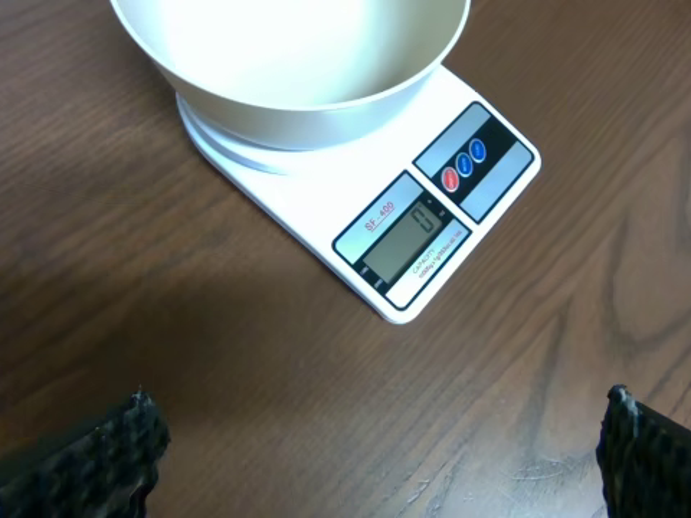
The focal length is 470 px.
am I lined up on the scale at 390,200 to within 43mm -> Yes.
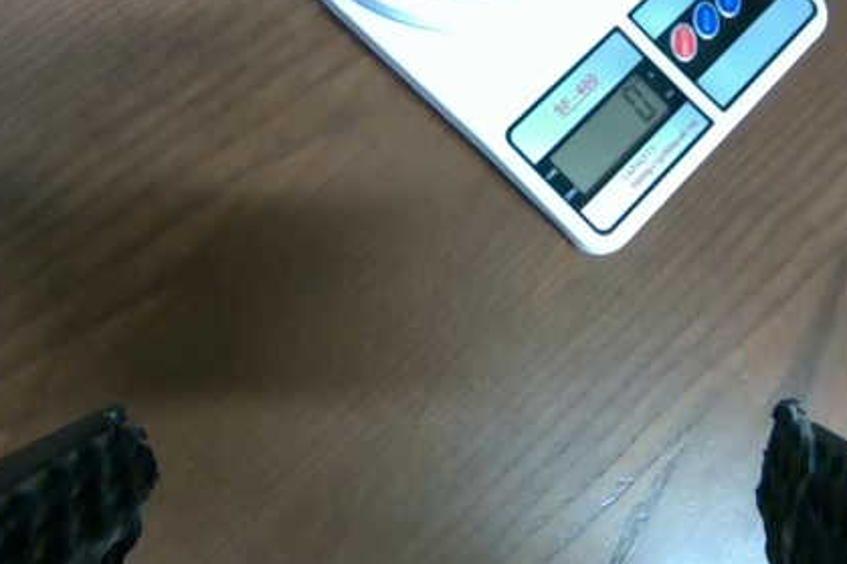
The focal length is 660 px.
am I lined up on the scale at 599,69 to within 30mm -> No.
